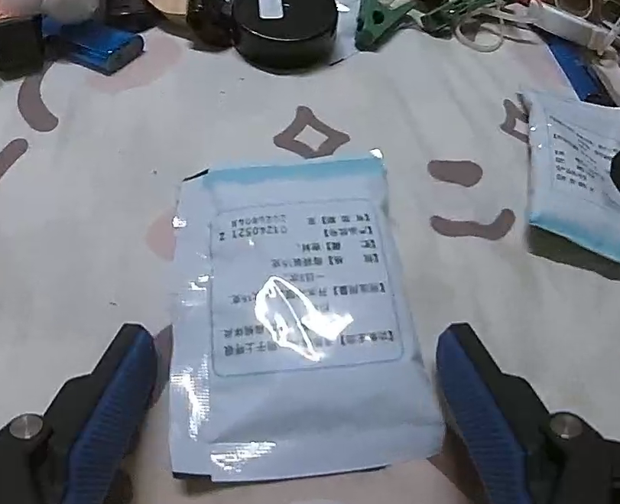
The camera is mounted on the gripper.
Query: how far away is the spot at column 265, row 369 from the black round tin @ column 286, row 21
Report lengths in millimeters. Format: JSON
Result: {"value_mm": 147}
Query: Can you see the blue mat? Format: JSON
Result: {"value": false}
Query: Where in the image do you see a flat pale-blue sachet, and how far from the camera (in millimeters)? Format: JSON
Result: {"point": [297, 313], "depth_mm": 126}
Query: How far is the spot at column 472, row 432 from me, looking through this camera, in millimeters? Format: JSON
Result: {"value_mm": 93}
